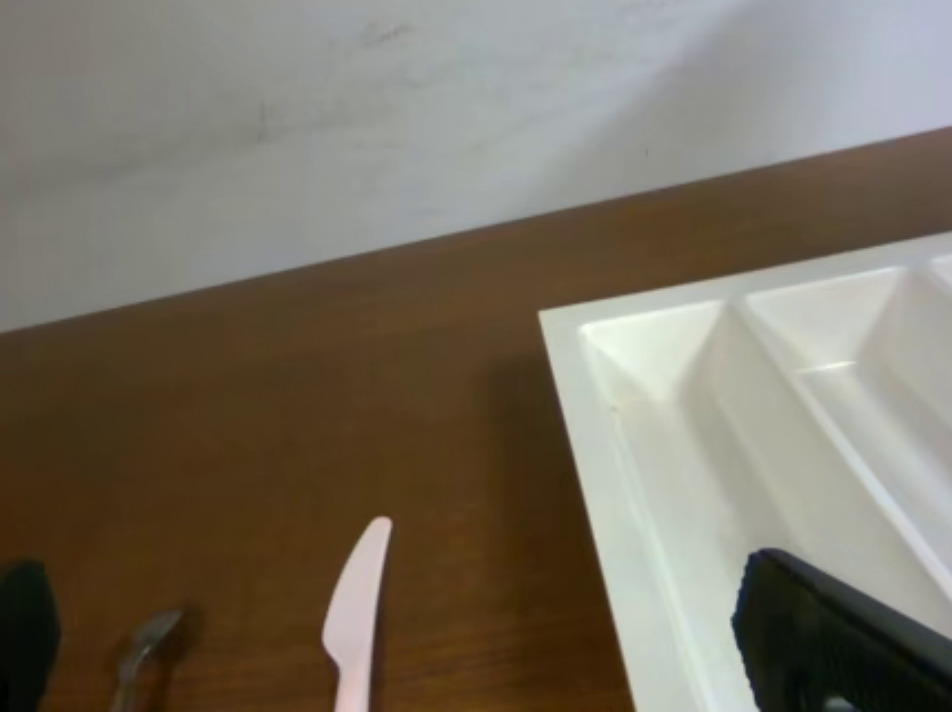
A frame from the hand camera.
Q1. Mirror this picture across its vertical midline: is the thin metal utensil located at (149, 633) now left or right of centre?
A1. right

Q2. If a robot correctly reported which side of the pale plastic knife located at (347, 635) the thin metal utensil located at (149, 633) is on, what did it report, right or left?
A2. left

